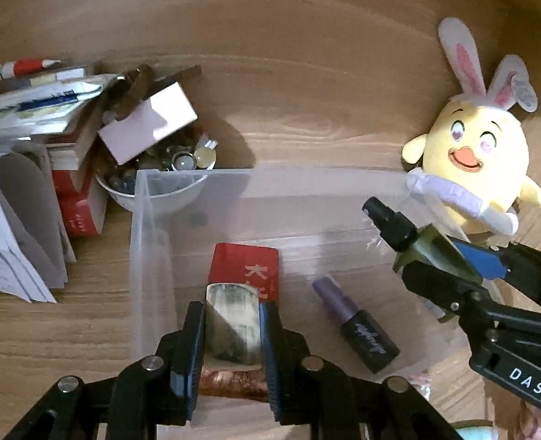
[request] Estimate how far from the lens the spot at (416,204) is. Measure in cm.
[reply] Around 26.2 centimeters.
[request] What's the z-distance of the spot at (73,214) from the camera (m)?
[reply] That's 0.182 meters.
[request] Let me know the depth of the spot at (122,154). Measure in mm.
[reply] Around 191 millimeters.
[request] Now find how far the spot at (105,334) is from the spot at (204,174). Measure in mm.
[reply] Straight line: 136 millimeters.
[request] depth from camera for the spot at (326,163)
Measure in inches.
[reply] The camera is 14.4 inches from the spot at (326,163).
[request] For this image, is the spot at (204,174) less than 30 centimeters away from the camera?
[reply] yep
